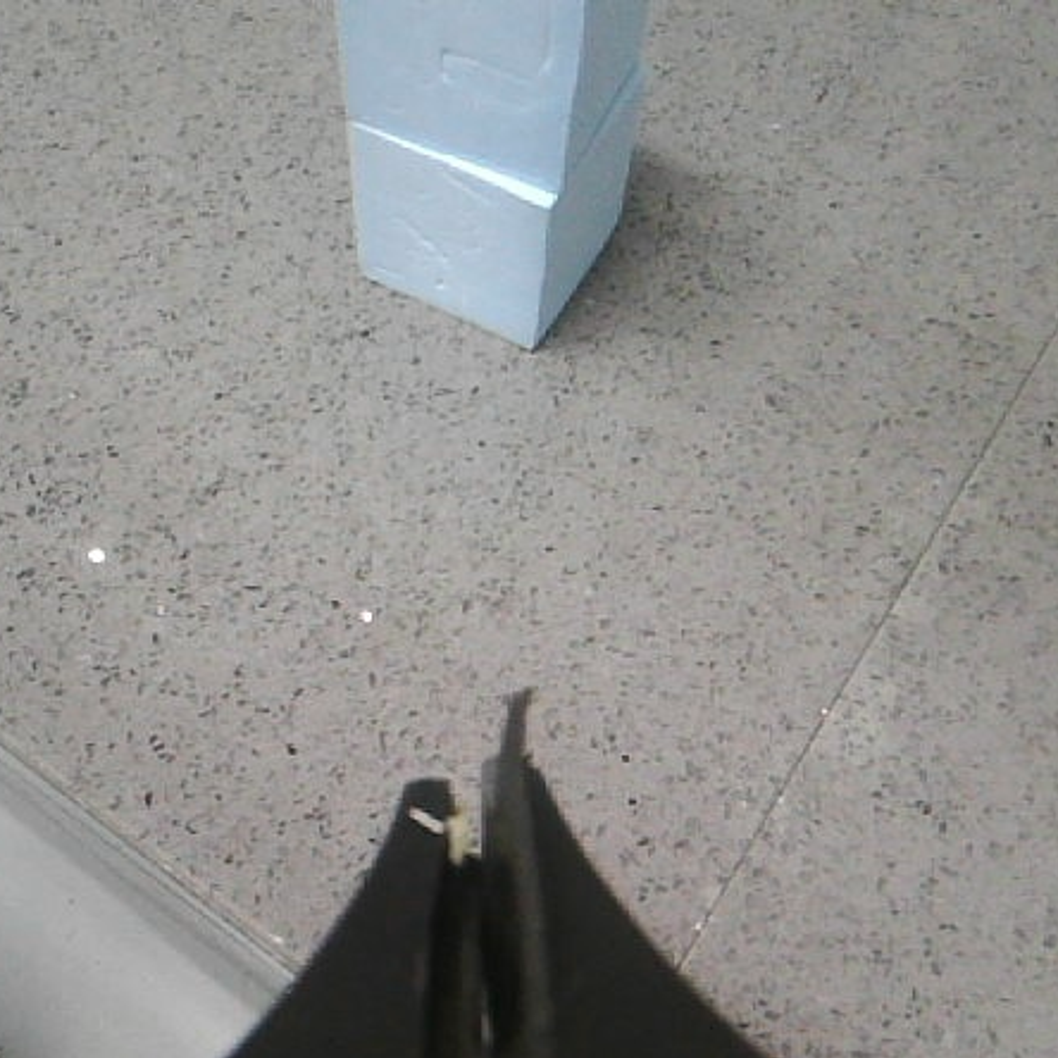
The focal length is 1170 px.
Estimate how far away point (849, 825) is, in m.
0.280
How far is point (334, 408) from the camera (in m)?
0.334
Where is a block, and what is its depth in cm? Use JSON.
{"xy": [492, 108], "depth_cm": 28.2}
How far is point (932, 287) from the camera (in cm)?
35.8
